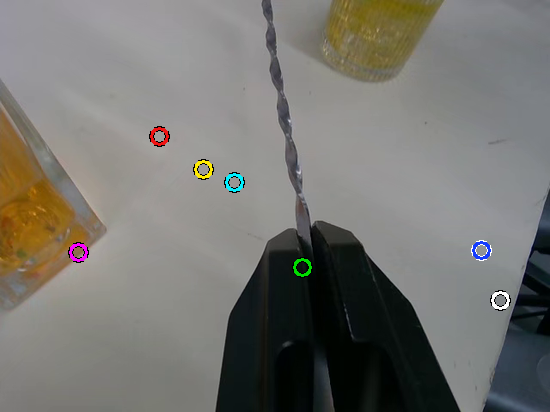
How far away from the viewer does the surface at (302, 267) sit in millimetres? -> 71 mm
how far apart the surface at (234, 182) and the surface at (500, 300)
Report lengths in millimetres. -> 156 mm
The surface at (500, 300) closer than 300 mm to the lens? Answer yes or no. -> yes
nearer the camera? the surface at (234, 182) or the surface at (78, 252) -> the surface at (78, 252)
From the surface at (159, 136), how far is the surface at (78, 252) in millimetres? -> 78 mm
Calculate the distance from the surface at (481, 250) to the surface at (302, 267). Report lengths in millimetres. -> 164 mm
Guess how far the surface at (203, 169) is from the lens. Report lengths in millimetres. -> 189 mm
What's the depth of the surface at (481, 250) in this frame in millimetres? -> 191 mm
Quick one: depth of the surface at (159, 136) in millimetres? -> 196 mm
